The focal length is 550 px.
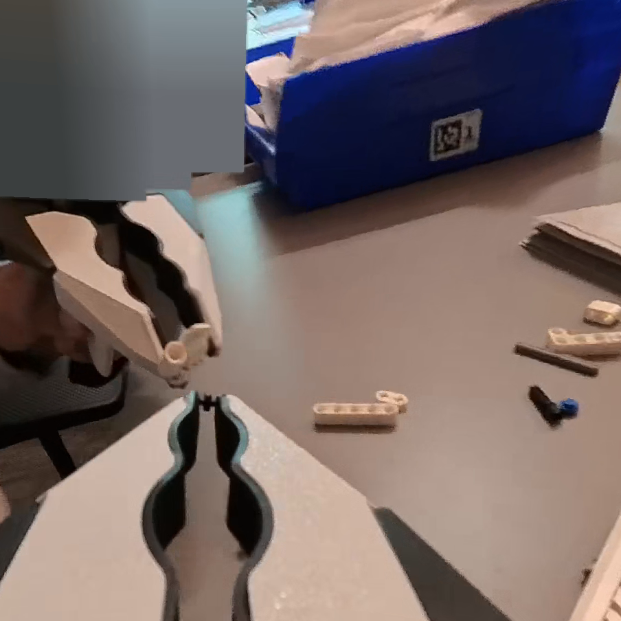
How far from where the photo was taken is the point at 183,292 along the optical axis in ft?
0.738

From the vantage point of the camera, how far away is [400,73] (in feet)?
1.600

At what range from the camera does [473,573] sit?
19.6cm

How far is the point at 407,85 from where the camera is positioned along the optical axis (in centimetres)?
49.5

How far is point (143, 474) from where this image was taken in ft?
0.308

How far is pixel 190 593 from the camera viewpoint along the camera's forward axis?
7.55 inches

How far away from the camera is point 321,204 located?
525mm
